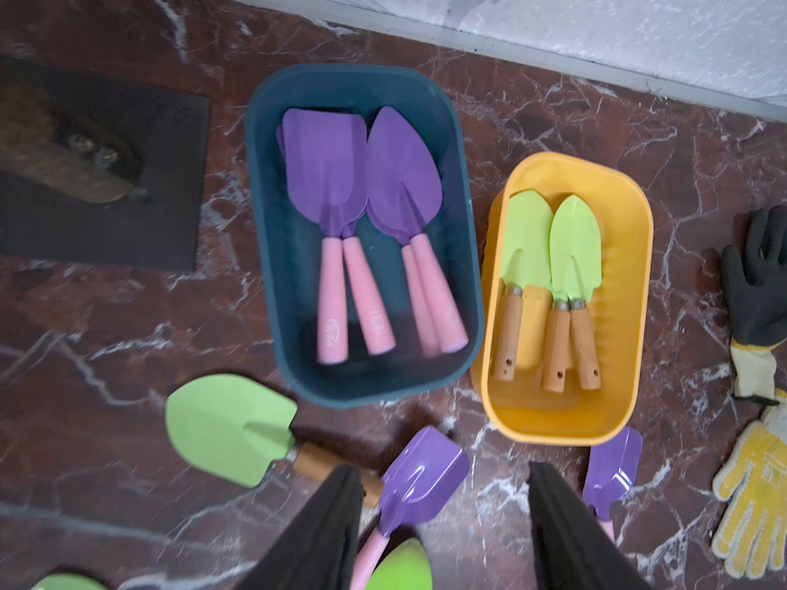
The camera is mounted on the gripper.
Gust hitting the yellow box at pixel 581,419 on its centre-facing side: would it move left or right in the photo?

right

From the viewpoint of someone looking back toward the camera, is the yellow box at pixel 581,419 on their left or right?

left

